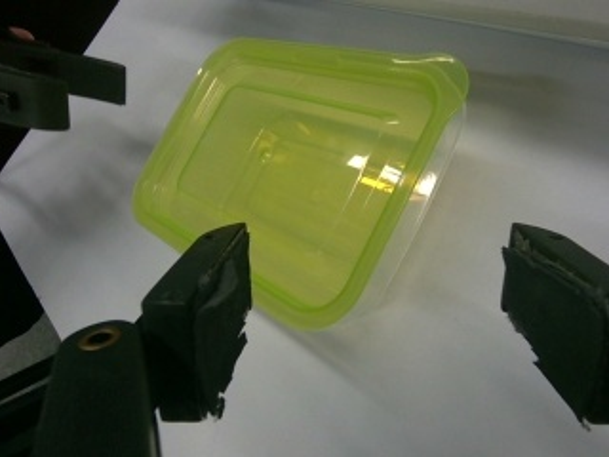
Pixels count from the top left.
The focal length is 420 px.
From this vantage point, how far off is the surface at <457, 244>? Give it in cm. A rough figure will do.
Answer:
Close to 17 cm.
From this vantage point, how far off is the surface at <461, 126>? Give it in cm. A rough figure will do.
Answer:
Close to 19 cm.
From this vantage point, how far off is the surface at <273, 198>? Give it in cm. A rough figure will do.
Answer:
Close to 23 cm.
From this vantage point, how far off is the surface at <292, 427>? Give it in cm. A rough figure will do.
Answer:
Close to 19 cm.
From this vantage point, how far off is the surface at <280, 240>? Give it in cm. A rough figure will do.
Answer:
Close to 22 cm.
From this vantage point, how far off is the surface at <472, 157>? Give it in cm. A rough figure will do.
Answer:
Close to 18 cm.
